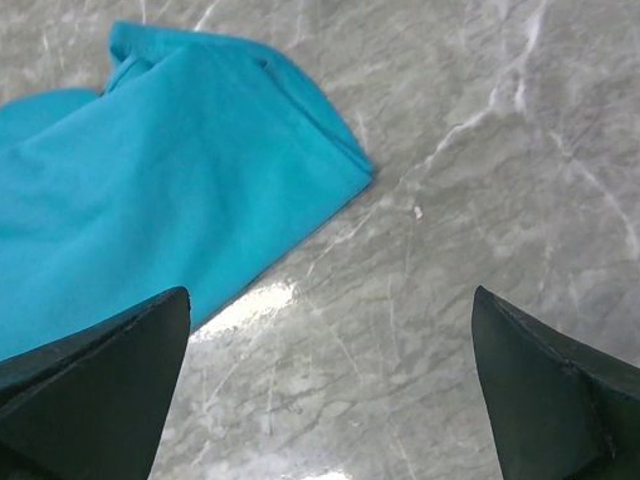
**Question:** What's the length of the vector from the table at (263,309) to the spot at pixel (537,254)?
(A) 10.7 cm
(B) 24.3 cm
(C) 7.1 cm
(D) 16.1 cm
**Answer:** (D) 16.1 cm

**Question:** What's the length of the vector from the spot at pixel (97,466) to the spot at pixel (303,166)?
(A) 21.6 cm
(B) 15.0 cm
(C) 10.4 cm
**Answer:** (A) 21.6 cm

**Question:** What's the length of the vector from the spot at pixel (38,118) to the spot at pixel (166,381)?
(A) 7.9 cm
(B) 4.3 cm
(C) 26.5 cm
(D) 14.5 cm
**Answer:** (C) 26.5 cm

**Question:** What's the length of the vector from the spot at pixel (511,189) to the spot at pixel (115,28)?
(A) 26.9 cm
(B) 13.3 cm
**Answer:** (A) 26.9 cm

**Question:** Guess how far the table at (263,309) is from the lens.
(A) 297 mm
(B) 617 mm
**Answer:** (A) 297 mm

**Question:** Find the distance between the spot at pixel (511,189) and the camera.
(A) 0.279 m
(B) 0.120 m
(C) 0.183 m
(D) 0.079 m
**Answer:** (A) 0.279 m

